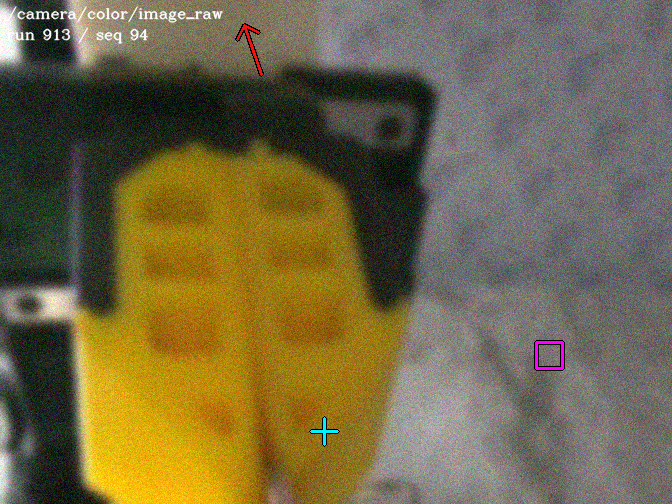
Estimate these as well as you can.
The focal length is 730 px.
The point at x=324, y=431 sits 0.100 metres from the camera.
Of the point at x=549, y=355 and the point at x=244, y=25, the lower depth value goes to the point at x=244, y=25.
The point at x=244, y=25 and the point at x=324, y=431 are 0.088 metres apart.
